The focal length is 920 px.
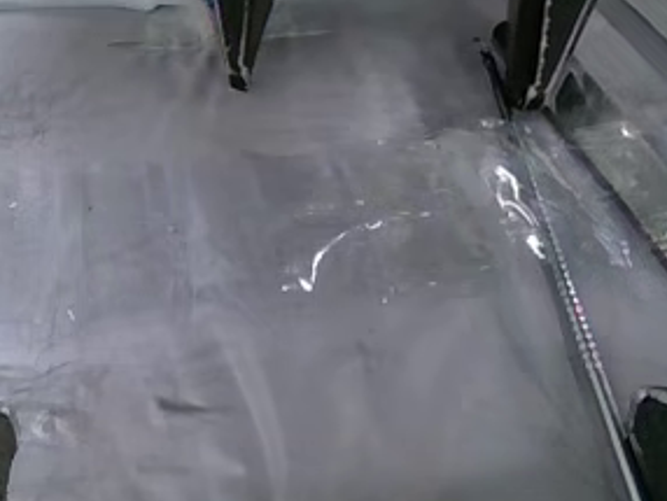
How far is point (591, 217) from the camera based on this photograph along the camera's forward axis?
13.9cm

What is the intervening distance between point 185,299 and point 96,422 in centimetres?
2.3

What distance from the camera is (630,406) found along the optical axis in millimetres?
111

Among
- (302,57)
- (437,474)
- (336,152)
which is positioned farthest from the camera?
(302,57)

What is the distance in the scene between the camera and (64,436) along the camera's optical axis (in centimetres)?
10.8

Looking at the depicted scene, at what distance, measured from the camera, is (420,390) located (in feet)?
0.38

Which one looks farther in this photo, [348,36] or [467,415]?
[348,36]

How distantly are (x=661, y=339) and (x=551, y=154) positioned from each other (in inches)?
1.55

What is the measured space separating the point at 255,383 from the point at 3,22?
10.3 cm

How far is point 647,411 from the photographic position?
4.11 inches

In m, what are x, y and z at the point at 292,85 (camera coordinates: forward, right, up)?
(0.164, -0.008, 0.029)

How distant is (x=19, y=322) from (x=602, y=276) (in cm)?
8.0

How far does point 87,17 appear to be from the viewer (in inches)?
7.15

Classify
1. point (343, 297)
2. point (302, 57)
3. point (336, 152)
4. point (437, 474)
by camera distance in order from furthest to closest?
point (302, 57) → point (336, 152) → point (343, 297) → point (437, 474)

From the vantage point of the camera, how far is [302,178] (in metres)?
0.14

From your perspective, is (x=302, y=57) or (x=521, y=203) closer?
(x=521, y=203)

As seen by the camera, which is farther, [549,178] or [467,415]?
[549,178]

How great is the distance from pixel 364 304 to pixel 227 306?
0.02m

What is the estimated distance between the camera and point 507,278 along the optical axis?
0.13 metres

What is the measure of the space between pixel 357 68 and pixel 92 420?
8.5 cm

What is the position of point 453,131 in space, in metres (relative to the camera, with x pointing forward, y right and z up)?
(0.154, 0.019, 0.019)

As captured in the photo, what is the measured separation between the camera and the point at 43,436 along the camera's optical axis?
107 millimetres

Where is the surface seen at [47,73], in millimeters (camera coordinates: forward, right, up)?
(166, -52, 32)
